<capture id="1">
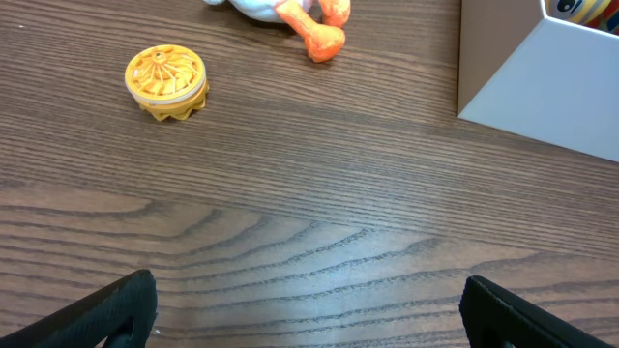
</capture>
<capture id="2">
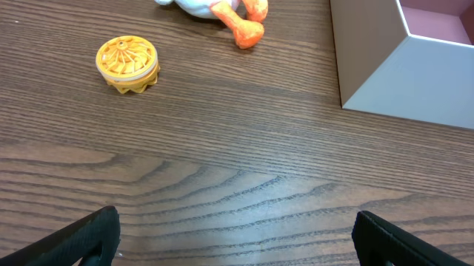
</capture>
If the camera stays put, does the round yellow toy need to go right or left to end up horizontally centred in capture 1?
Right.
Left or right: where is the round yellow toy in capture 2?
Left.
